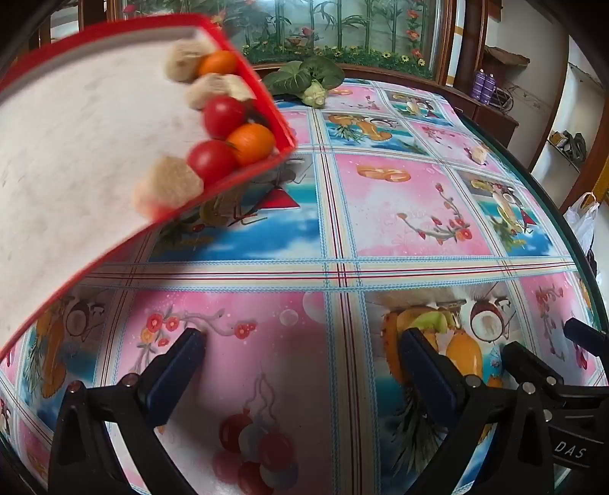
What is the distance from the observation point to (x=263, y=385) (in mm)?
97

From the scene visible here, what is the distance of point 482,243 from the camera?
0.15 meters

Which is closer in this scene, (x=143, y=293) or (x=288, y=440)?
(x=288, y=440)

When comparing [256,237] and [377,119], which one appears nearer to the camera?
[256,237]

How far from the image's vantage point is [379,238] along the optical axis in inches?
5.86

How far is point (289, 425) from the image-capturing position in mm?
86

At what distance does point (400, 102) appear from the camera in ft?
1.15

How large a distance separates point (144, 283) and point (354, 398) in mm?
141

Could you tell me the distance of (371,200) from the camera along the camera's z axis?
0.564ft

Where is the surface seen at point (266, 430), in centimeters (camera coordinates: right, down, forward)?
(-1.5, 7.5, 8.4)

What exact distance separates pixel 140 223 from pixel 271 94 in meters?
0.35

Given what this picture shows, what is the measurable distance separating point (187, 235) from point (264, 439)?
0.14m

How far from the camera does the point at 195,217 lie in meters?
0.16

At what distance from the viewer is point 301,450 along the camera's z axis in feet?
0.26

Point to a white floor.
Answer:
(76, 125)

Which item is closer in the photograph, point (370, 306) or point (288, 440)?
point (288, 440)

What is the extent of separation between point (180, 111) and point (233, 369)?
0.18 m

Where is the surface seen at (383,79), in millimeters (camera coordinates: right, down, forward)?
(416, -924, 856)
